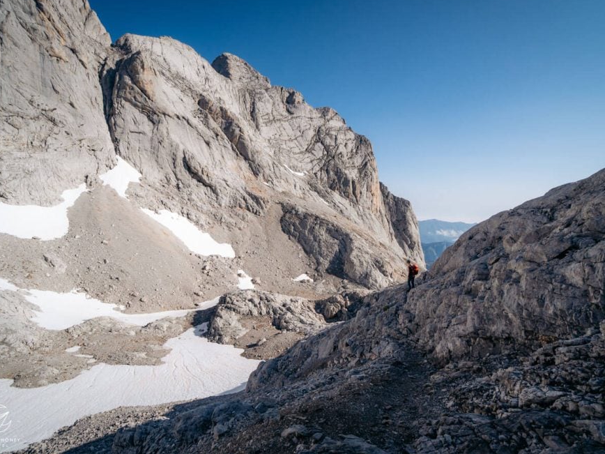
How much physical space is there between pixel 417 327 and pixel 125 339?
27.2 meters

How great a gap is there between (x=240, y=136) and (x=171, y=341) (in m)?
50.9

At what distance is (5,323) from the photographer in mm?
25653

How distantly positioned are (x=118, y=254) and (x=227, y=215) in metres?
21.6

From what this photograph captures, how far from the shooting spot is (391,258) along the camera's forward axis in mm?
62653

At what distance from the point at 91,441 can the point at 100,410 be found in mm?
4506

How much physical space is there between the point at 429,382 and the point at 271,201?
191 ft

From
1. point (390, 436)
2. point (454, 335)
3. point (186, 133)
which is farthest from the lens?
point (186, 133)

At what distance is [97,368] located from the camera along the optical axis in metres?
24.0

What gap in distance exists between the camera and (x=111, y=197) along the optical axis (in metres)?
48.2

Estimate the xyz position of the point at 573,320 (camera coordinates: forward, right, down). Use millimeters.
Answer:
(7752, 6846, 2358)

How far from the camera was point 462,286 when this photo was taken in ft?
42.1

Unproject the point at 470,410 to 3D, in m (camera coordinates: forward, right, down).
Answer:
(6.97, 3.78, 4.10)

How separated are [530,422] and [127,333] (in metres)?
33.3

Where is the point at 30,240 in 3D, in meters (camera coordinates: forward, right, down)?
(36.69, -30.20, 1.55)

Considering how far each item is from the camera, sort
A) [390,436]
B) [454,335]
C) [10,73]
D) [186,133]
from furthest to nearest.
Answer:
1. [186,133]
2. [10,73]
3. [454,335]
4. [390,436]

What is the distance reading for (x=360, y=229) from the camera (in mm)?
68779

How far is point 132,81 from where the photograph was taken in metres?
60.6

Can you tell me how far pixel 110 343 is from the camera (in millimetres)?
28437

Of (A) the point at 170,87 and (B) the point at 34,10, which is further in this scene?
(A) the point at 170,87

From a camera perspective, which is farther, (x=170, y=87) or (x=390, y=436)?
(x=170, y=87)

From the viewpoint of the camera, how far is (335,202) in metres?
77.7

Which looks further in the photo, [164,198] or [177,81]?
[177,81]
